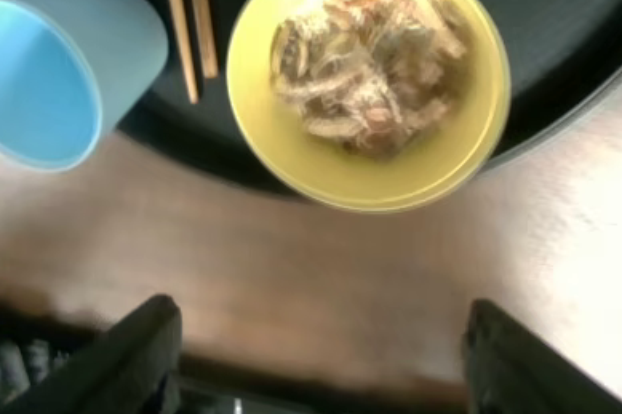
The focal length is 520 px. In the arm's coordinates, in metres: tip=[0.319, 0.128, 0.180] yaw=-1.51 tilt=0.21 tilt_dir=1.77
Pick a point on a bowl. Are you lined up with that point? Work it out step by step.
Bowl: pixel (346, 181)
Where the gripper would land: (394, 55)
Gap right in the image ≈ -0.018 m
Gap up in the image ≈ -0.058 m
Image right, in the arm's axes = (cos(yaw), sin(yaw)) = (cos(-1.51), sin(-1.51)) = (0.061, -0.998)
Image up, in the arm's axes = (-sin(yaw), cos(yaw)) = (0.998, 0.061)
Move = gap right × image right + gap up × image up = -0.018 × (0.061, -0.998) + (-0.058) × (0.998, 0.061) = (-0.059, 0.014) m
New position = tip + move = (0.319, 0.128) + (-0.059, 0.014) = (0.260, 0.142) m
Length of the move = √((-0.059)² + 0.014²) = 0.061 m
Lined up (within 0.02 m)? 0.061 ≥ 0.02, so no
